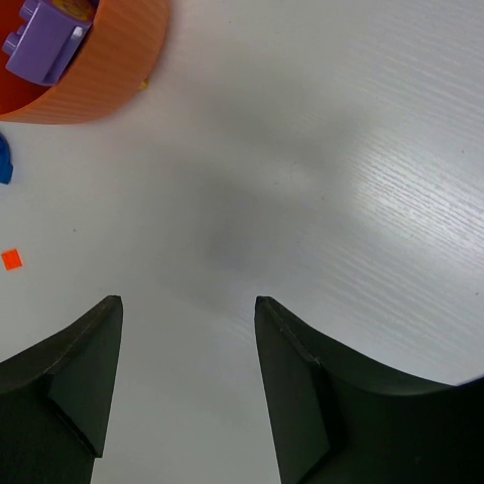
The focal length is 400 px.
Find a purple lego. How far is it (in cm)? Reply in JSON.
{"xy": [44, 44], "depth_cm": 16.2}
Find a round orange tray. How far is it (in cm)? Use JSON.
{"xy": [114, 61], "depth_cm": 20.5}
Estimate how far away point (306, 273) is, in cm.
26.5
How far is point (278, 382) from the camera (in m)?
0.109
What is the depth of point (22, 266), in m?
0.340
